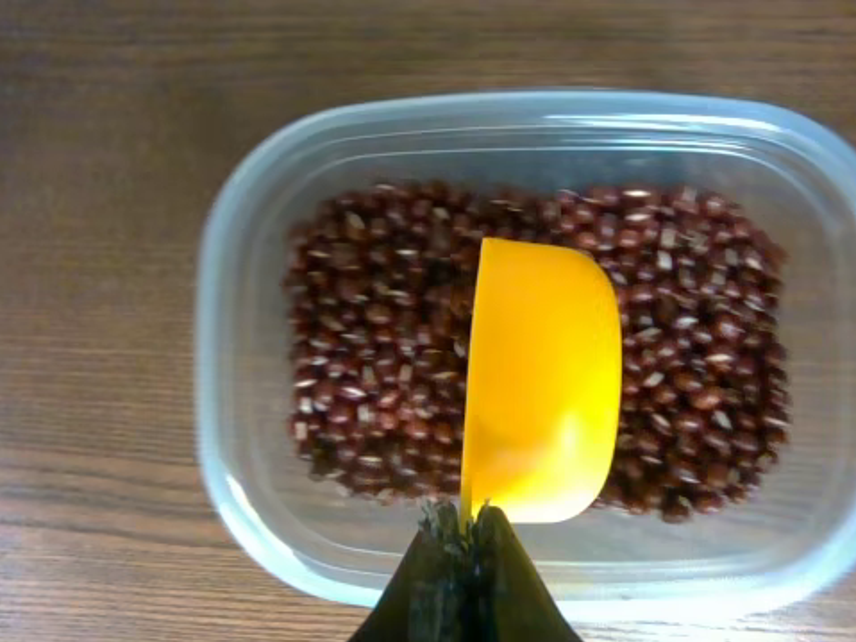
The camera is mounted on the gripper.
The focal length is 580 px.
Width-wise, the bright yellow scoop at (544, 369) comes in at 0.029 m.
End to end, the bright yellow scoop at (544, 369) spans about 0.055 m.
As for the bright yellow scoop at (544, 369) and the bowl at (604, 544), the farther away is the bowl.
